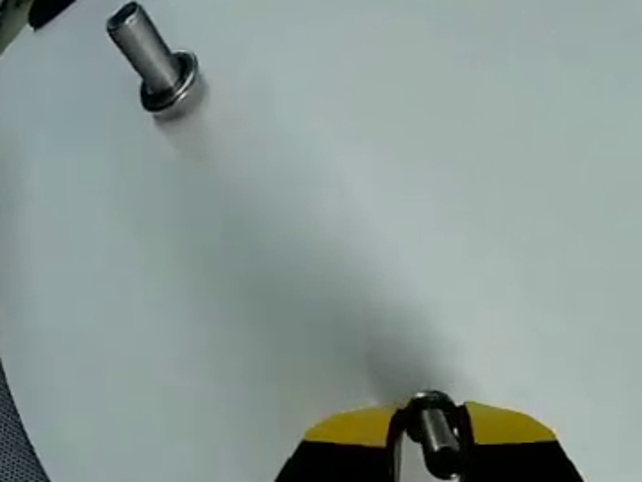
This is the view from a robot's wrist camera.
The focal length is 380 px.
Question: camera to the point at (364, 332) distance pls
Answer in cm.
Answer: 14.2 cm.

Question: Along the viewing direction, how far away is the point at (280, 386) (cm)?
Answer: 14.3 cm.

Question: What's the depth of the point at (616, 157) in this frame (cm)?
Answer: 13.8 cm.

Question: Looking at this photo, what's the depth of the point at (596, 209) (cm)?
Answer: 13.5 cm.

Question: How far into the scene is the point at (398, 141), counting from the camera (cm)?
Answer: 16.0 cm.

Question: Let me know the depth of the point at (539, 77). Answer in cm.
Answer: 15.6 cm.

Question: Tell me how far into the scene the point at (405, 270) sits, measured from the camera. Answer in cm.
Answer: 14.5 cm.

Question: From the point at (539, 77), how far is the point at (596, 209) (cm)?
Answer: 7.6 cm.

